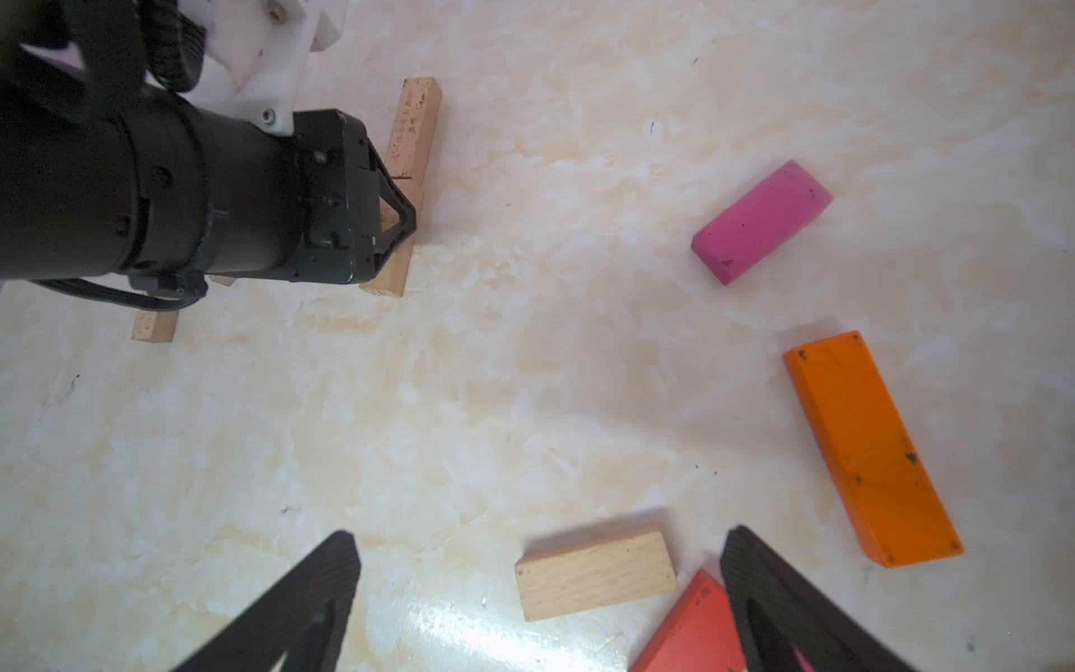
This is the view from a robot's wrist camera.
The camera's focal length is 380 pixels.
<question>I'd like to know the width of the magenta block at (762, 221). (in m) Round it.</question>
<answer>Approximately 0.03 m</answer>
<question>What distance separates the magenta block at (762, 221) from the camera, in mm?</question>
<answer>Approximately 191 mm</answer>
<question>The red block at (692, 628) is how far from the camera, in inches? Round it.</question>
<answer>Approximately 7 in</answer>
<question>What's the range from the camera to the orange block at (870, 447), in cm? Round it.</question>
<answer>Approximately 16 cm</answer>
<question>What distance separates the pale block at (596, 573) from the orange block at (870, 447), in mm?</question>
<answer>Approximately 132 mm</answer>
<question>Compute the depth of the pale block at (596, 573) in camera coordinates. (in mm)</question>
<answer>Approximately 181 mm</answer>
